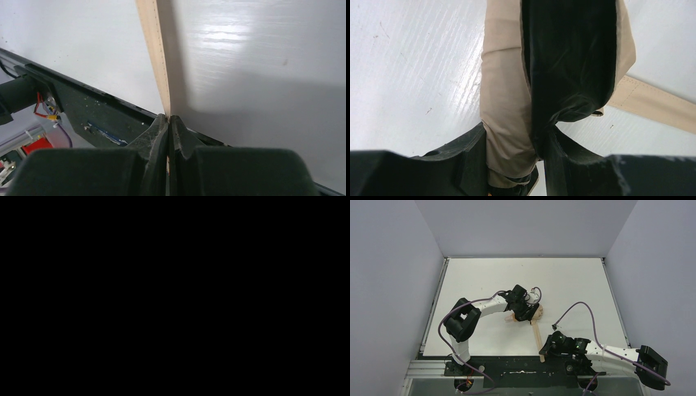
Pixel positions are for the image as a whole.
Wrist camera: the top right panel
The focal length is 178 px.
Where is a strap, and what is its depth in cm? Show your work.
Pixel: (656, 106)
Edge pixels: (651, 120), (661, 90)
Apparent span = √((661 - 651)² + (120 - 90)²) = 32 px
Actual span ≈ 3.0 cm
Depth = focal length × actual span / apparent span = 178 × 3.0 / 32 = 16.7 cm
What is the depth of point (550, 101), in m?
0.100
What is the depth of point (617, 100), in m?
0.163
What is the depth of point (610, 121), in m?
0.169
